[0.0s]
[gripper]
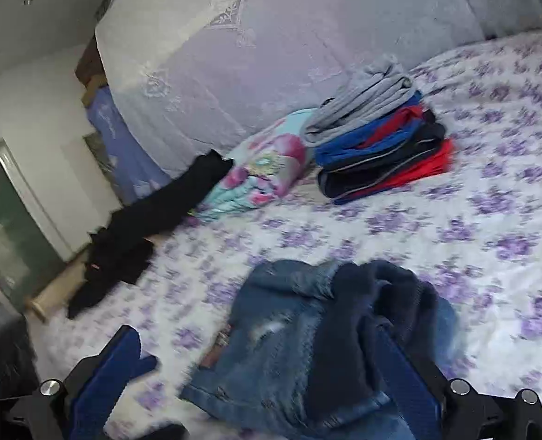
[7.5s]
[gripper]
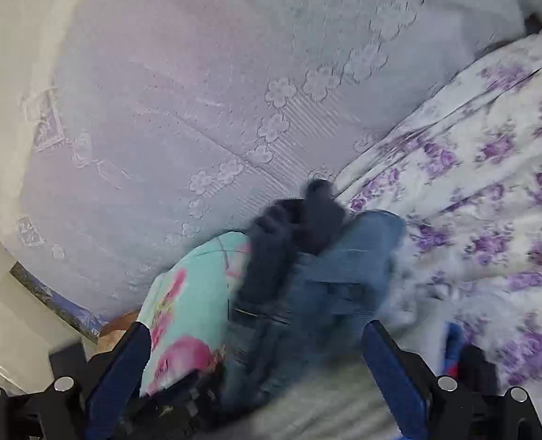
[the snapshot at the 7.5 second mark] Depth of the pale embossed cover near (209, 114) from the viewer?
16.0 in
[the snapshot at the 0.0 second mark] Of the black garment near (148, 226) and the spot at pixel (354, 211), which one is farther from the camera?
The black garment near (148, 226)
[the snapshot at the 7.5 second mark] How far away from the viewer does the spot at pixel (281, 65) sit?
12.7 in
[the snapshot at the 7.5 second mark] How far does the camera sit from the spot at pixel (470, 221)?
10.8 in
